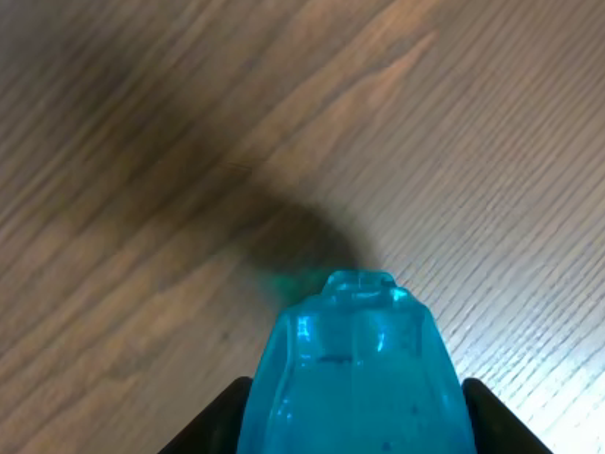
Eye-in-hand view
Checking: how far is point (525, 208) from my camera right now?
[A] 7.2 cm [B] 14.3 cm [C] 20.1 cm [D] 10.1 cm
C
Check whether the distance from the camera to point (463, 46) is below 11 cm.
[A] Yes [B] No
B
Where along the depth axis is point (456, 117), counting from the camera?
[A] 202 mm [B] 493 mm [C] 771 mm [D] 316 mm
A
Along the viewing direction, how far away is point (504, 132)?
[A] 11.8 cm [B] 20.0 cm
B
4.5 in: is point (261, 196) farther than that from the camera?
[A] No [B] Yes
B
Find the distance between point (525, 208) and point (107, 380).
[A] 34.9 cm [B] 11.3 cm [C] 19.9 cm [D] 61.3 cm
C
